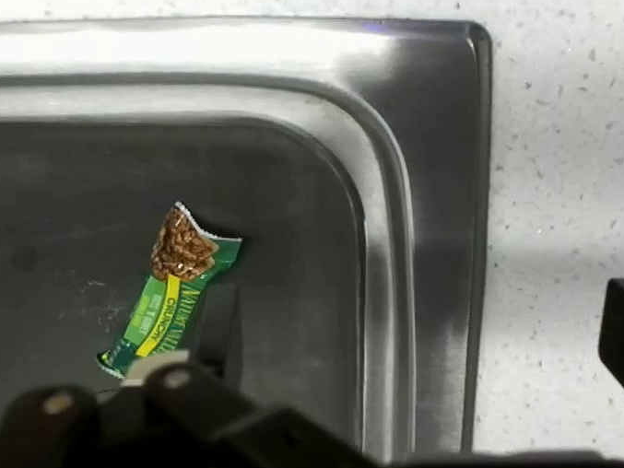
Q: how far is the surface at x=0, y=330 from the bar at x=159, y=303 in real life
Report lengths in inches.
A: 5.3 inches
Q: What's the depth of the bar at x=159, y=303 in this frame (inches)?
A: 17.2 inches
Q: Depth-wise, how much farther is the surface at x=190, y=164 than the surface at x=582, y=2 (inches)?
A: 6.8 inches
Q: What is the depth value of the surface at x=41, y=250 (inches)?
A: 17.7 inches
